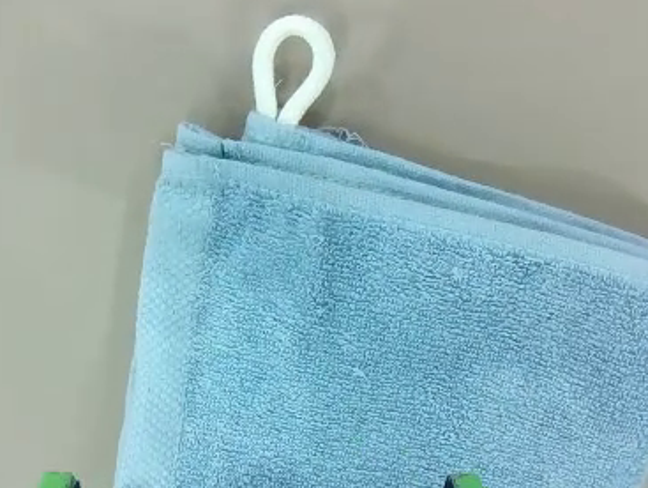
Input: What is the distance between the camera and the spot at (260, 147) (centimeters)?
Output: The depth is 18.0cm.
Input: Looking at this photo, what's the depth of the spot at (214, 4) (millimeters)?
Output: Depth: 179mm.
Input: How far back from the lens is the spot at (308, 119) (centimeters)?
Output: I'd say 18.8cm.
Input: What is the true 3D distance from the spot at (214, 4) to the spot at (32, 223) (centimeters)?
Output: About 9.4cm.
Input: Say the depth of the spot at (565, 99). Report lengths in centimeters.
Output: It's 18.3cm away.
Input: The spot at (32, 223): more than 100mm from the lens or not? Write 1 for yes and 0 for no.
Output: 1
